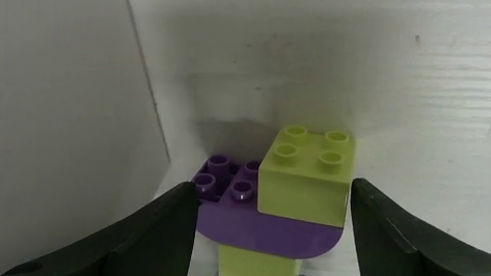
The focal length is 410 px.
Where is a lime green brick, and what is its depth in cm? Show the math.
Location: (305, 171)
Edge pixels: (261, 165), (350, 180)
Span in pixels = sqrt((350 - 261)^2 + (180 - 165)^2) = 90 px
True span ≈ 2.9 cm
Distance = focal length * true span / span in pixels = 410 * 2.9 / 90 = 13.2 cm
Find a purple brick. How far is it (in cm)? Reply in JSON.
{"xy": [229, 218], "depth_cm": 14.2}
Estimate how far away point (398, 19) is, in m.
0.135
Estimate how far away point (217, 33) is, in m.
0.148
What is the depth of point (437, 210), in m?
0.181
